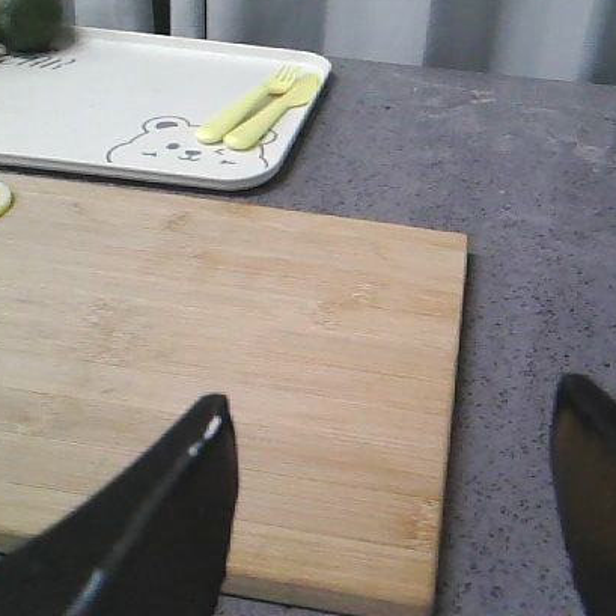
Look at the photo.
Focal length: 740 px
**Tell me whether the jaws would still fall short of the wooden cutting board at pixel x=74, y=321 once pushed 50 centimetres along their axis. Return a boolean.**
False

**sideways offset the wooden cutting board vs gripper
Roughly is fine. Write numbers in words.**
Left by fifteen centimetres.

